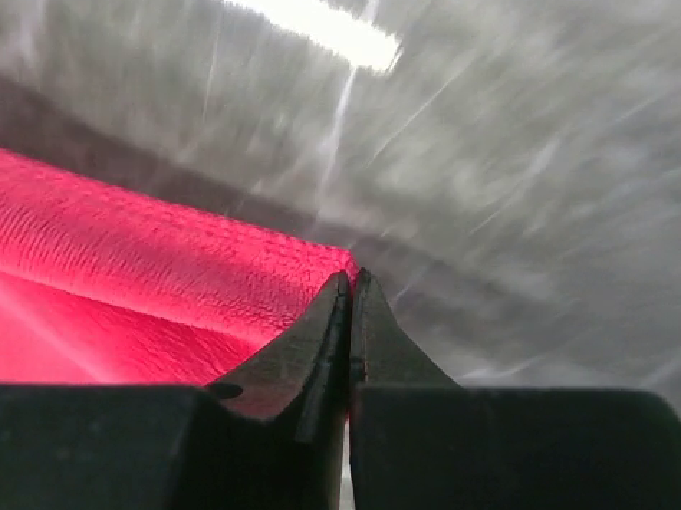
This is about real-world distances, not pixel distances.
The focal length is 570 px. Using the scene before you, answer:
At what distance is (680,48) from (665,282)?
69mm

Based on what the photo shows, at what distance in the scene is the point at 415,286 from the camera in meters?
0.185

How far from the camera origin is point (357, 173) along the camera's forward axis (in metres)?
0.179

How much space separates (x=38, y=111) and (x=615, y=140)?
0.624 ft

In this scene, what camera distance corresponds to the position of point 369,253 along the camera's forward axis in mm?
186

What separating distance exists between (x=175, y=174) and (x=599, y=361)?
0.500 feet

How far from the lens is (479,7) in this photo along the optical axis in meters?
0.158

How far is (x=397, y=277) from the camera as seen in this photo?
18.6 centimetres

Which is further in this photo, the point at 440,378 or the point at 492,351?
the point at 492,351

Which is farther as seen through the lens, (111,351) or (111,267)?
(111,351)

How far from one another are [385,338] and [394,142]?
90 mm

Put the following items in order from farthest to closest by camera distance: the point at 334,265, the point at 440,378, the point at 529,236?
the point at 529,236
the point at 334,265
the point at 440,378

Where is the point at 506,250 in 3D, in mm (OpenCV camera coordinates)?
(52, -1, 175)

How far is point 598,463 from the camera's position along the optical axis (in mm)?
31

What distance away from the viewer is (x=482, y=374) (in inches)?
7.42

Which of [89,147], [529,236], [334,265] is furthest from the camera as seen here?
[89,147]

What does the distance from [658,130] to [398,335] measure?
0.111 meters

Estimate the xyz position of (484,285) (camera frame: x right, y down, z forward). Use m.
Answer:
(0.046, 0.010, 0.180)

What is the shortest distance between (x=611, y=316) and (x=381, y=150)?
8.9 centimetres

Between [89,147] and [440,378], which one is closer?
[440,378]

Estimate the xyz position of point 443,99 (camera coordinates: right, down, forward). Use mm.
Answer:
(31, -47, 167)

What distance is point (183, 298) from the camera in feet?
0.503

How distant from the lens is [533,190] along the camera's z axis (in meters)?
0.169
